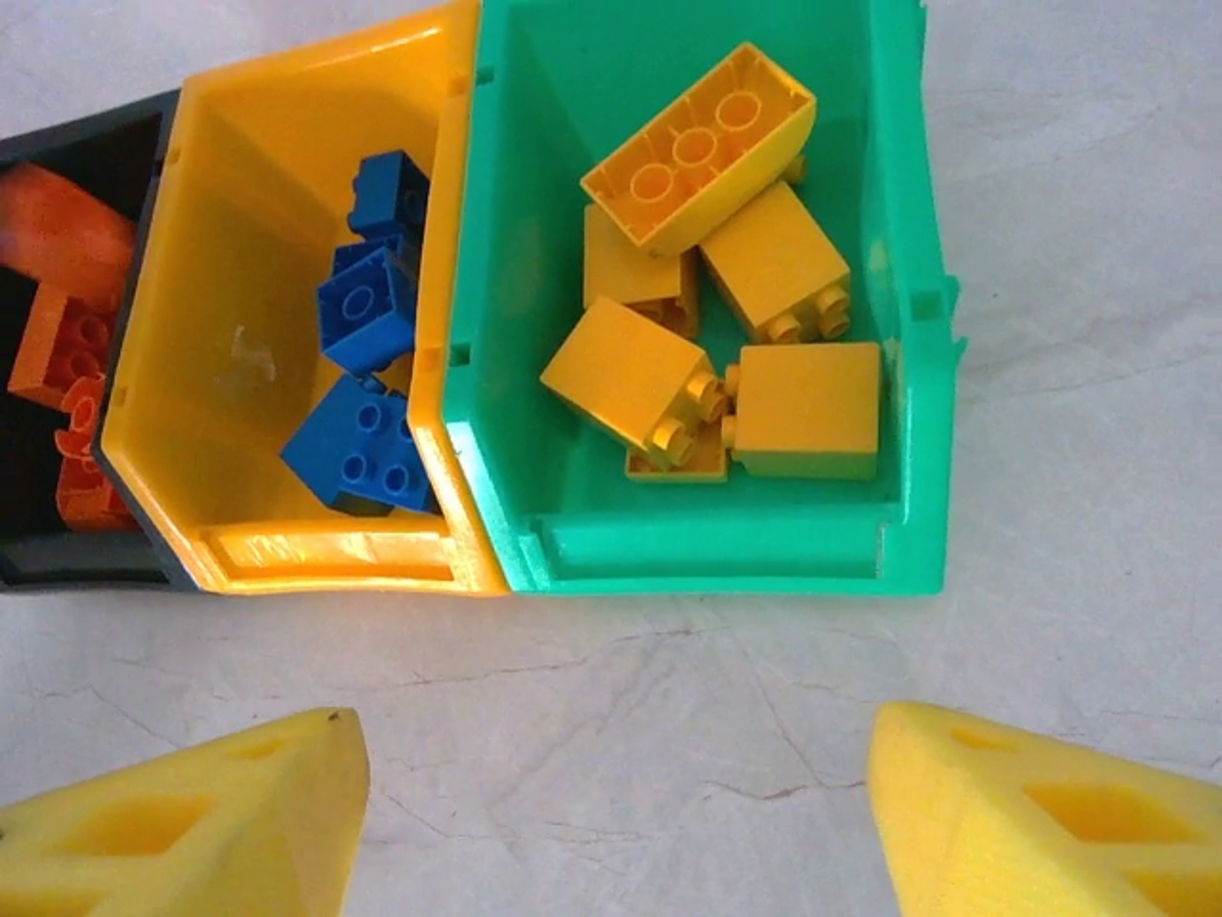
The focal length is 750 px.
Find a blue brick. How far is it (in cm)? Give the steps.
Pixel: (367, 304)
Opposite edges: (341, 272), (396, 355)
Size in the image = √((396 - 341)² + (355 - 272)²) = 100 px
Real size ≈ 3.6 cm
Distance from the camera = focal length × real size / size in the image = 750 × 3.6 / 100 = 27.0 cm
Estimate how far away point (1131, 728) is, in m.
0.192
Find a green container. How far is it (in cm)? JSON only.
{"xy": [569, 71], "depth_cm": 24.4}
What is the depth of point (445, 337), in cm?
19.8
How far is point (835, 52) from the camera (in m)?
0.231
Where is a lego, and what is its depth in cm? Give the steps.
Pixel: (778, 272)
Opposite edges: (736, 311), (831, 243)
Size in the image = √((831 - 736)² + (311 - 243)²) = 117 px
Real size ≈ 3.3 cm
Distance from the camera = focal length × real size / size in the image = 750 × 3.3 / 117 = 21.2 cm
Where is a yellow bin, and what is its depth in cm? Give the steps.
Pixel: (222, 371)
Opposite edges: (282, 55), (307, 589)
Size in the image = √((307 - 282)² + (589 - 55)²) = 535 px
Real size ≈ 18.1 cm
Distance from the camera = focal length × real size / size in the image = 750 × 18.1 / 535 = 25.4 cm
